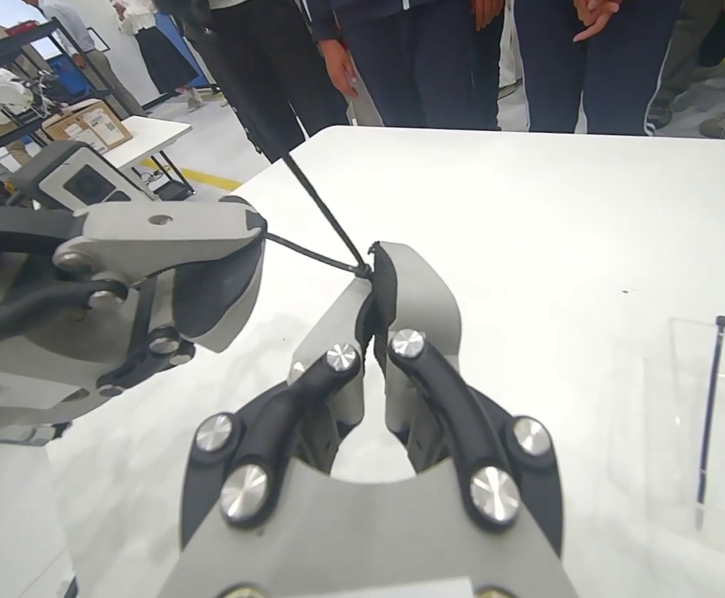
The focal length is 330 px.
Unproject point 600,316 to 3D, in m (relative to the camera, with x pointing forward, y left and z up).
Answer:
(0.215, -0.173, -0.012)

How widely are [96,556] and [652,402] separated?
37.1 centimetres

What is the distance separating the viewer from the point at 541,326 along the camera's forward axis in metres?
0.228

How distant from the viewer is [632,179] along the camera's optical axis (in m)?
0.271

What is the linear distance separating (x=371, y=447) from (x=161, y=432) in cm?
18.4

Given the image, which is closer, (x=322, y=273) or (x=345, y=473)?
(x=345, y=473)

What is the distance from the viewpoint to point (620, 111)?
0.576 meters

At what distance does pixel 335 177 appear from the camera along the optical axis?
456mm

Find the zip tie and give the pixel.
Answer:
(326, 213)

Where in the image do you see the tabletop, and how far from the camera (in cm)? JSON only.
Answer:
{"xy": [527, 212], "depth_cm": 29.5}

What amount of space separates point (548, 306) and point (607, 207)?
0.126 meters

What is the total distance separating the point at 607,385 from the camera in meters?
0.192

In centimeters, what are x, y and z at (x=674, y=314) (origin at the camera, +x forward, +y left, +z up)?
(19.6, -21.2, -1.1)

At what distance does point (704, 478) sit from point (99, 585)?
35.9 cm

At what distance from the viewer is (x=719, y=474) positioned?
0.495 feet

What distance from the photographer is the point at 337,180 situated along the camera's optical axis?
45.1 cm

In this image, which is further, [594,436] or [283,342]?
[283,342]

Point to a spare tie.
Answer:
(708, 414)

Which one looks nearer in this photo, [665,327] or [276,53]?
[665,327]

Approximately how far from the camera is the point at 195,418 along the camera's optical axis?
0.295 metres
